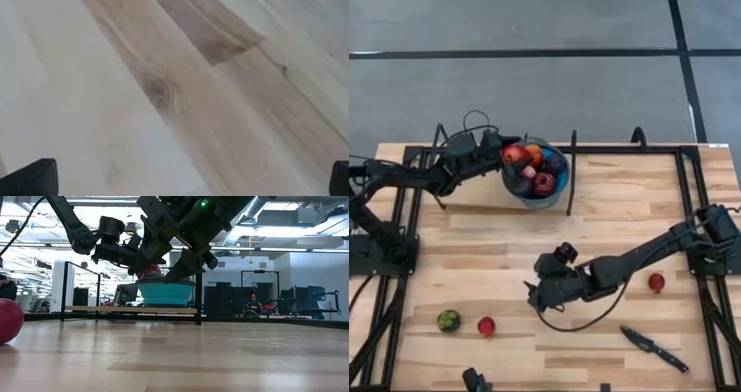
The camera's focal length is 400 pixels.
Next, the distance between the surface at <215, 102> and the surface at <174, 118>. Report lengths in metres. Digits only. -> 0.025
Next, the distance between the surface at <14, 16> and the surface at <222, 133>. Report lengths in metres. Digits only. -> 0.162
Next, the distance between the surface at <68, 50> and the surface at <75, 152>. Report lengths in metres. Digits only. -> 0.071
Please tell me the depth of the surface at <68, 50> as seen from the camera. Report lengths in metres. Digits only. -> 0.250
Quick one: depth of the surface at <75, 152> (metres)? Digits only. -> 0.212
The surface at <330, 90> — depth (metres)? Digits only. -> 0.229
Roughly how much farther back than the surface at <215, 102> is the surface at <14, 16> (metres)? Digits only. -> 0.040
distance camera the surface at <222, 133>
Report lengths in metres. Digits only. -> 0.216
